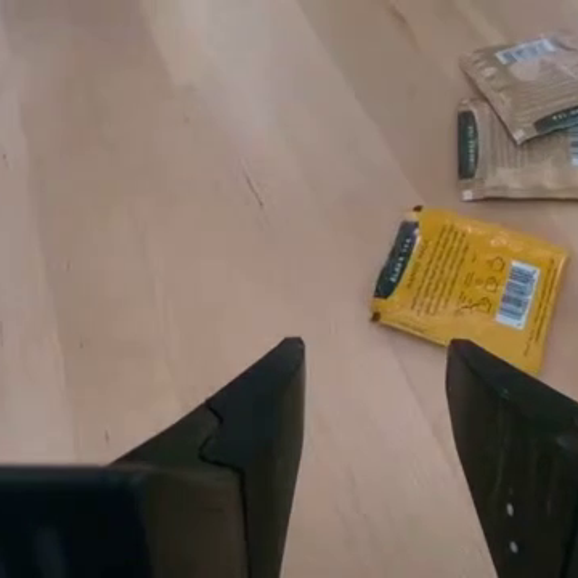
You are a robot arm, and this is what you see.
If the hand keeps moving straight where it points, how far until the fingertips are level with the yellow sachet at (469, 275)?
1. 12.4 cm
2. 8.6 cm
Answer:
1. 12.4 cm
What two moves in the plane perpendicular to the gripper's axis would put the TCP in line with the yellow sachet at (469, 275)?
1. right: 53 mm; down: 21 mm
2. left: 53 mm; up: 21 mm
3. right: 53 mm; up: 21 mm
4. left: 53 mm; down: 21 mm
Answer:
1. right: 53 mm; down: 21 mm
